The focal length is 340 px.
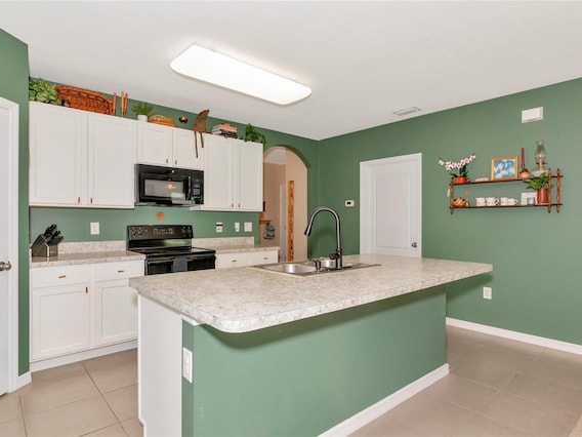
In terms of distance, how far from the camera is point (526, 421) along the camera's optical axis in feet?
7.02

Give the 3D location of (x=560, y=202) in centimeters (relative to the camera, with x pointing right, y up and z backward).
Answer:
(250, 15, -327)

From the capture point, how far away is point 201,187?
387 cm

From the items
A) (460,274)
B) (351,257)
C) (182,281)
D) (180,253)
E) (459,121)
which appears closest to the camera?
(182,281)

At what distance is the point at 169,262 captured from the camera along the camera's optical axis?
3.26m

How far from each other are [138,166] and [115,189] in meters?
0.32

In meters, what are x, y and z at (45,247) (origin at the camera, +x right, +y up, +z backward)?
(-2.07, -0.25, -2.80)

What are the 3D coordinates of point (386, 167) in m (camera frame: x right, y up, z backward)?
(1.31, 0.70, -4.76)

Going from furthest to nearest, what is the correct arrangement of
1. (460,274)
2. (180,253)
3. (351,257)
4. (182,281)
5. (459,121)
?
1. (459,121)
2. (180,253)
3. (351,257)
4. (460,274)
5. (182,281)

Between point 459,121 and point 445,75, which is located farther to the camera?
point 459,121

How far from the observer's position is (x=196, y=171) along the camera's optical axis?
3.84 m

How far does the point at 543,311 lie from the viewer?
3432mm

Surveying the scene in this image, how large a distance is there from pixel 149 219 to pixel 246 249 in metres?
1.15

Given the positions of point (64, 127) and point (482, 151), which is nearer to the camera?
point (64, 127)

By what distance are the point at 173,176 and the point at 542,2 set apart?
10.7 feet

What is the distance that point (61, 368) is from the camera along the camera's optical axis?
2.73 metres

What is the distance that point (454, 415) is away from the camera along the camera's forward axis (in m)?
2.18

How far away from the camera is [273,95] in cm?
307

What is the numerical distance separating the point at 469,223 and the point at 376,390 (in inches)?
99.6

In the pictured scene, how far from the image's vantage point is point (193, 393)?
1.36 m

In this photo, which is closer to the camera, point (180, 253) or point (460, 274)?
point (460, 274)

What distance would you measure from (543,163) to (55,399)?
14.8ft

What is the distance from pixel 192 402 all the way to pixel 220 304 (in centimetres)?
45
